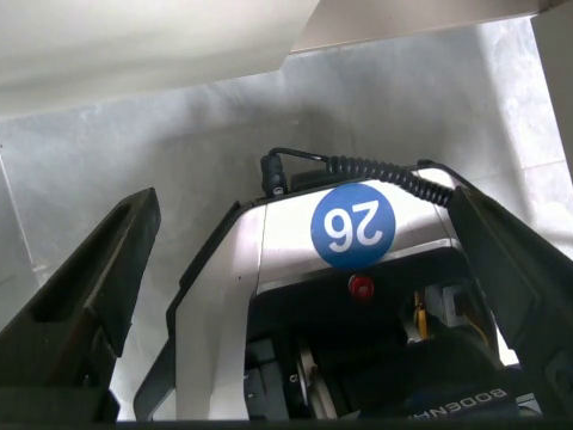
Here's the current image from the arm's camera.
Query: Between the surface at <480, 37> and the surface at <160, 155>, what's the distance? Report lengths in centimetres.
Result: Best guess: 57.9 centimeters.
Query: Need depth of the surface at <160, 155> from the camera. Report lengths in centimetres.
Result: The surface at <160, 155> sits about 62.4 centimeters away.
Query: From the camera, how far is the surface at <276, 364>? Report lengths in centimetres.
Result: Roughly 49.5 centimeters from the viewpoint.
